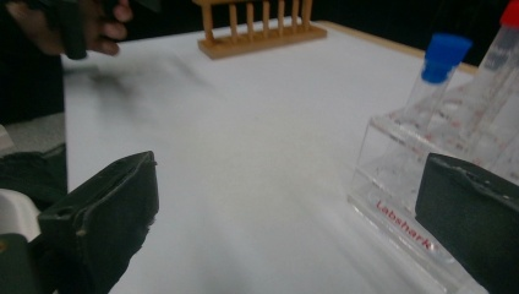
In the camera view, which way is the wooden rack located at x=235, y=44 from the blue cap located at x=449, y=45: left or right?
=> left
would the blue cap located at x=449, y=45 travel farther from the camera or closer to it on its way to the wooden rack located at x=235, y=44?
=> farther
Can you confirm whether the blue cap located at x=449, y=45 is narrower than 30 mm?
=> yep
